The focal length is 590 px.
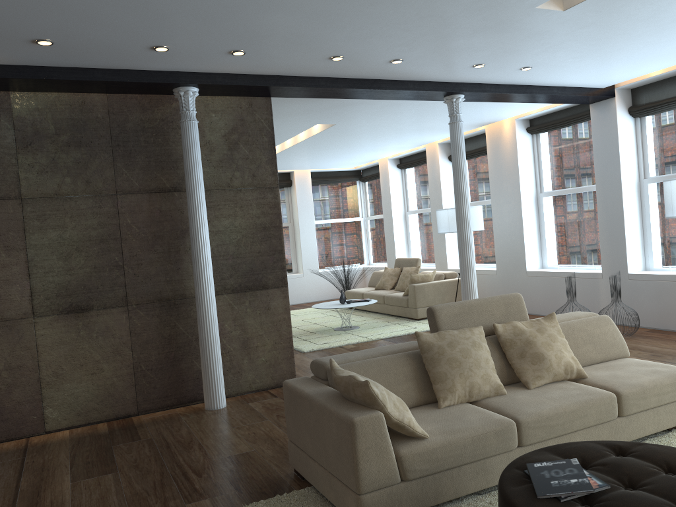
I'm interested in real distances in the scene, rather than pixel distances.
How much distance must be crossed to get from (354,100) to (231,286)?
8.63 ft

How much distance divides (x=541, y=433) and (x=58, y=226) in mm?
4145

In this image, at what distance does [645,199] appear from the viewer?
24.4ft

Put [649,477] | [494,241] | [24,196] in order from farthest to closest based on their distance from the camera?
[494,241] → [24,196] → [649,477]

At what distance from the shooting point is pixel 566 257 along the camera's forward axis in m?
8.70

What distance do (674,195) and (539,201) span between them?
364 centimetres

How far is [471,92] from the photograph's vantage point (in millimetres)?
6368

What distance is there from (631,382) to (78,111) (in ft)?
15.8

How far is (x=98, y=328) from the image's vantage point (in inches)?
203

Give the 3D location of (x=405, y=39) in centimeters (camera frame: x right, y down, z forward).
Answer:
(55, -173, 472)

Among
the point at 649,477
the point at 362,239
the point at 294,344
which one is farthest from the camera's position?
the point at 362,239

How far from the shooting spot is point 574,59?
5.79 metres

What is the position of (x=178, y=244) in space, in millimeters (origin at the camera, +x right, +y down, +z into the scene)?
(-1486, -83, 5457)

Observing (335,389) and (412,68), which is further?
(412,68)

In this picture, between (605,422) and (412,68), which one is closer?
(605,422)

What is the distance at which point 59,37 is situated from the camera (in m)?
4.05

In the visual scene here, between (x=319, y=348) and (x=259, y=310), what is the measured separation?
2.12 meters

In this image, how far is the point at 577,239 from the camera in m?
8.48

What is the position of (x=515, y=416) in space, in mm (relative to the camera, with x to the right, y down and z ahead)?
(995, 914, 3273)

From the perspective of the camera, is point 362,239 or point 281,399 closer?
point 281,399

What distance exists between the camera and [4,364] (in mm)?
4851

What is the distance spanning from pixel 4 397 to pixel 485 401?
153 inches

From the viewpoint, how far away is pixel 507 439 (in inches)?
125
